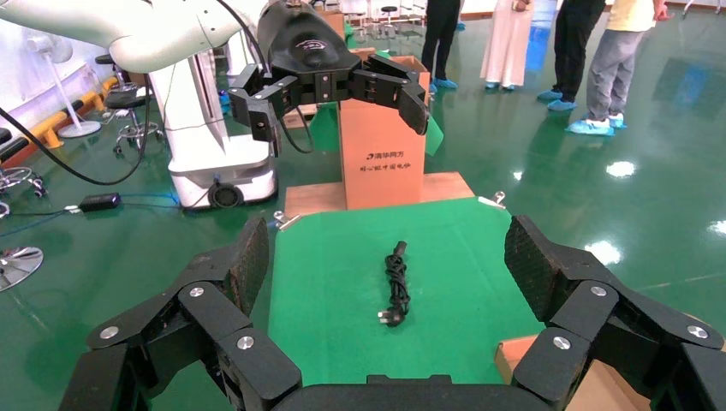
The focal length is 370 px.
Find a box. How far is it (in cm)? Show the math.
Location: (382, 145)
Edges: (342, 155), (424, 149)
Size in the image = √((424 - 342)² + (155 - 149)²) = 82 px
Physical size ≈ 42.5 cm
Distance from the camera = focal length · physical size / size in the image = 370 · 42.5 / 82 = 191.8 cm
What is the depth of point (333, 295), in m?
0.77
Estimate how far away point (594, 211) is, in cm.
218.2
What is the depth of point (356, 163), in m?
1.95
